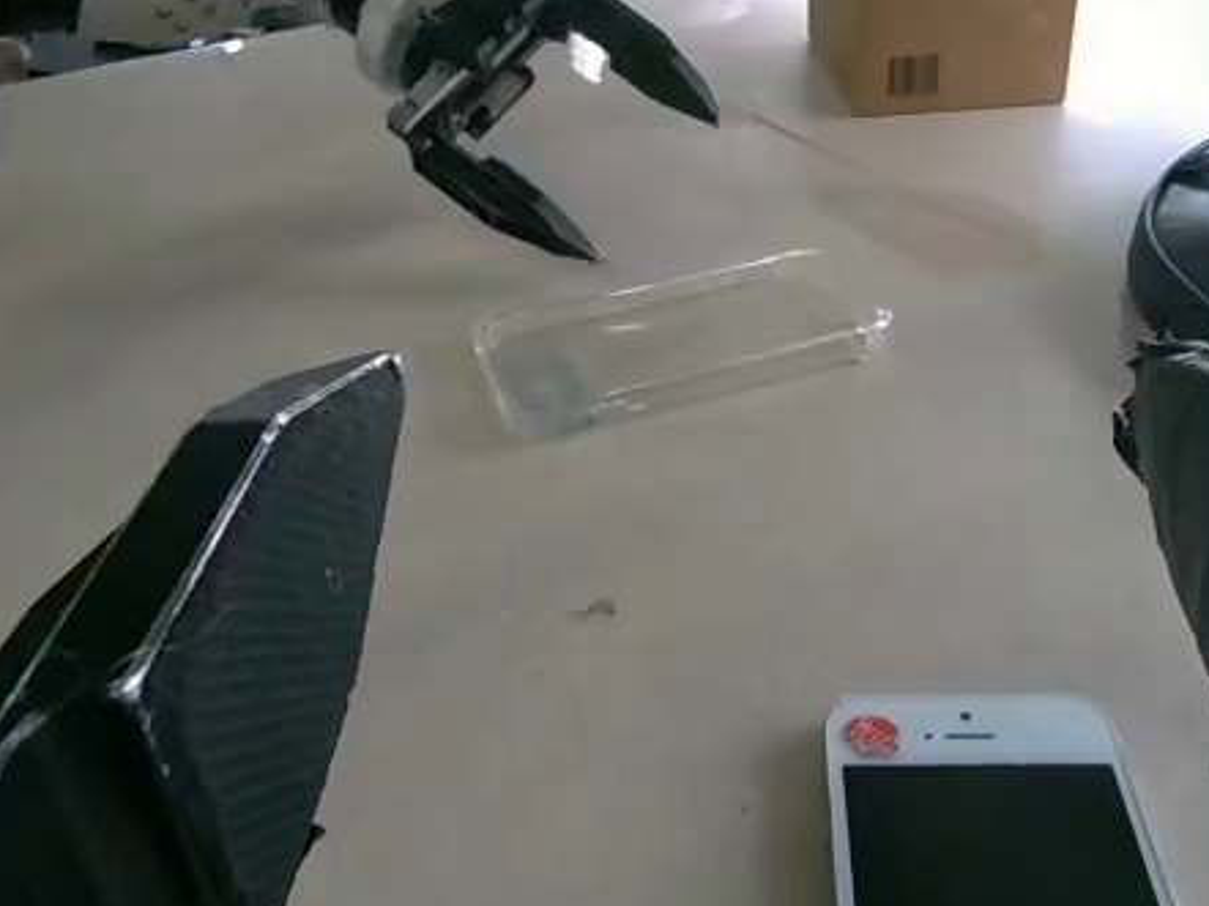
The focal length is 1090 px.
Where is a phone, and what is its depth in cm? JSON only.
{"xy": [1002, 852], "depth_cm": 19.6}
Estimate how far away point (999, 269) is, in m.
0.384
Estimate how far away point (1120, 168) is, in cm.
45.0
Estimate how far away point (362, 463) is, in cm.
9.0
